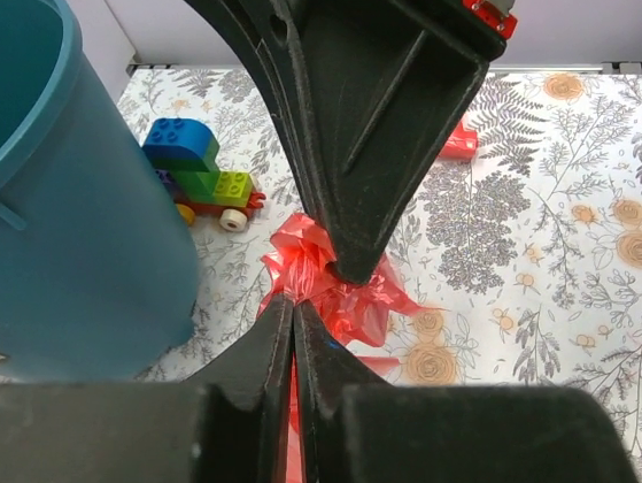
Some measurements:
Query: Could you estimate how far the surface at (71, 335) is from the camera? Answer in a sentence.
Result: I'd estimate 302 mm.
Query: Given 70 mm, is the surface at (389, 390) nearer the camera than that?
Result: yes
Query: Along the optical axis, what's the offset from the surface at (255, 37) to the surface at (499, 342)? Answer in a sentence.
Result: Depth difference is 246 mm.
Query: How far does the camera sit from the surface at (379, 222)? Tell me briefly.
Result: Roughly 142 mm.
